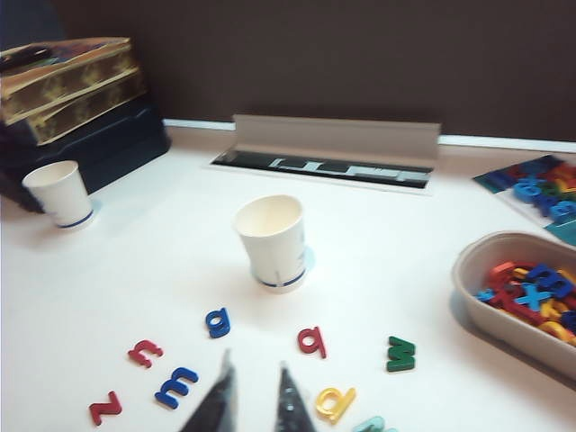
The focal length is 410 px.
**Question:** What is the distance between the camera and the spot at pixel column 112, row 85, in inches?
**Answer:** Around 29.8 inches.

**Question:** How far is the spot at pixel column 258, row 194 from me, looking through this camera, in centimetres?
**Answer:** Somewhere near 61.3 centimetres.

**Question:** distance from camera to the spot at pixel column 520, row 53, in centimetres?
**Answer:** I'd say 53.1 centimetres.

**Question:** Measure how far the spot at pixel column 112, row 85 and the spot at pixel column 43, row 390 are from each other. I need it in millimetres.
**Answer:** Somewhere around 563 millimetres.

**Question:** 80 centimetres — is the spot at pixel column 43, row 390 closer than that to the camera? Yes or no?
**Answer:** yes

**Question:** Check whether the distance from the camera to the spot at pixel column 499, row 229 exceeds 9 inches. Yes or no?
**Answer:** yes

